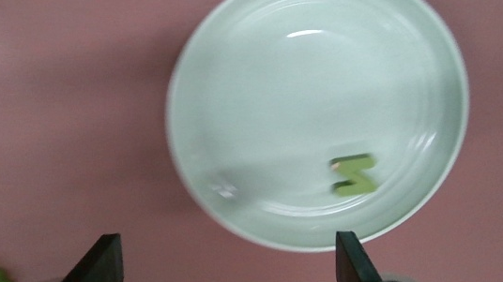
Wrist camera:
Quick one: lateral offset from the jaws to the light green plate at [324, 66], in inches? 2.4 inches right.
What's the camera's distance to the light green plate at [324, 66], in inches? Approx. 9.9 inches.
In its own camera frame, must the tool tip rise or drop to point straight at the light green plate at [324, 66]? Up.
